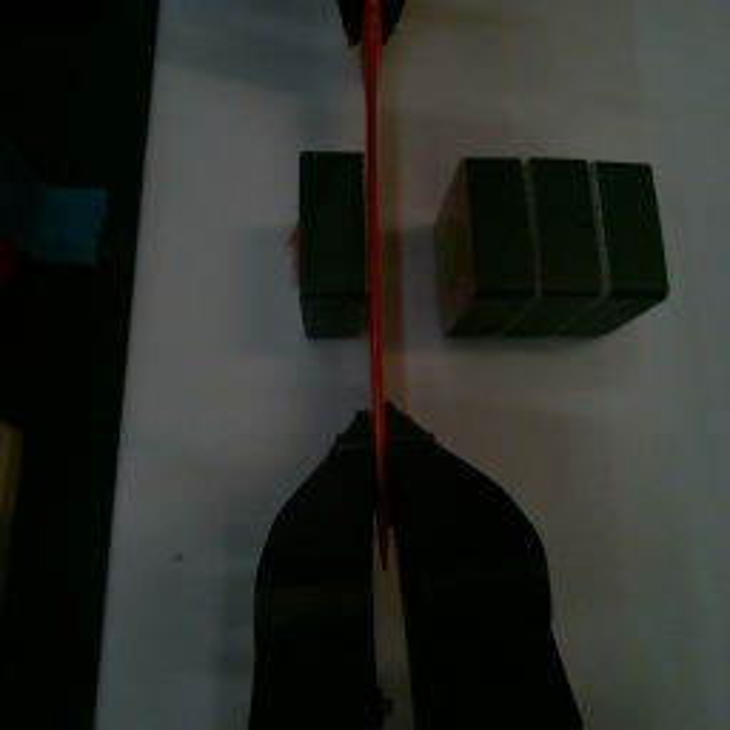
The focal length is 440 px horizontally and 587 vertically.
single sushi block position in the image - x=332, y=235
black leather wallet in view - False.
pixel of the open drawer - Not in frame.
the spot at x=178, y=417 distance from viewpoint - 0.145 metres.
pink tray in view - False.
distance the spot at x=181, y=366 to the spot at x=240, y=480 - 0.036 metres.
